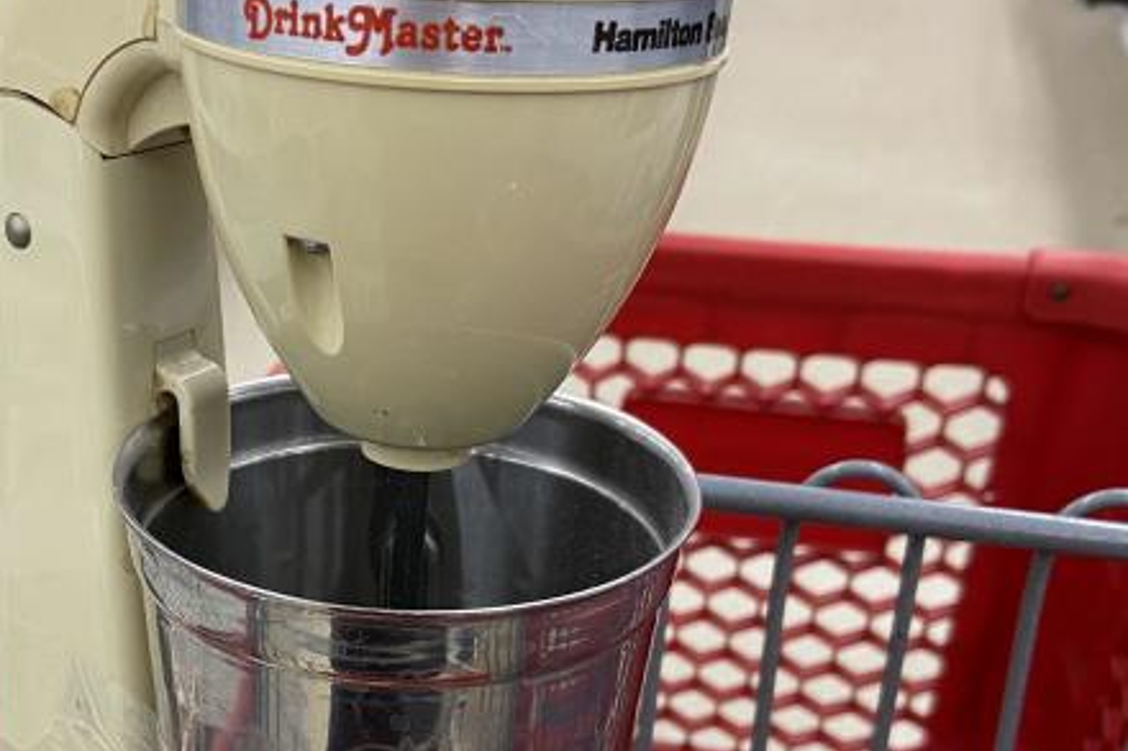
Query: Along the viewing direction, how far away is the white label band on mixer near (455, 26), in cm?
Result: Around 38.0 centimetres.
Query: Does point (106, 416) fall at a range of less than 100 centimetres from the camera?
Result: Yes.
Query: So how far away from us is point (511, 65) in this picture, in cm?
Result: Estimated at 38.1 centimetres.
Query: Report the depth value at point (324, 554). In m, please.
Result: Around 0.542 metres.
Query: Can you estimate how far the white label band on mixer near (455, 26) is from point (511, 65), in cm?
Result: Roughly 1.1 centimetres.
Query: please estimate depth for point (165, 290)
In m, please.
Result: Close to 0.495 metres.
